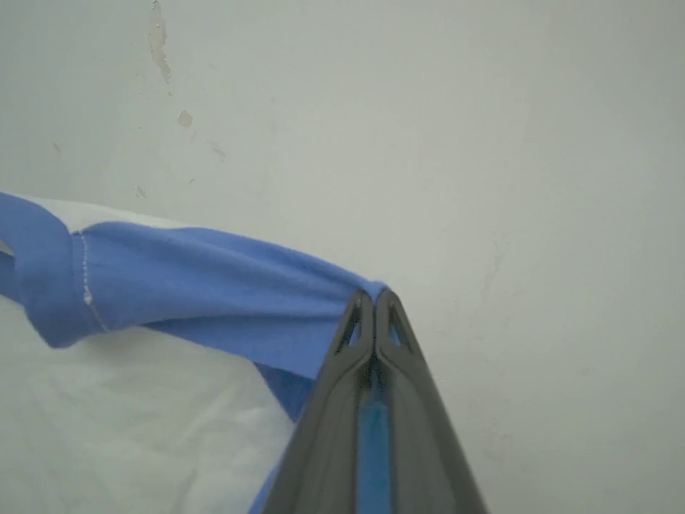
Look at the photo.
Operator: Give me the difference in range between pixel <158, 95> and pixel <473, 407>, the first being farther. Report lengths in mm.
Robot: 60
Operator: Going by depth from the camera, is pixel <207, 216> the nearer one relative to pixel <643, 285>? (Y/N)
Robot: N
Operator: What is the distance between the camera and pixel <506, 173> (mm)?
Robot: 348
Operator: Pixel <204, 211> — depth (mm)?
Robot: 437
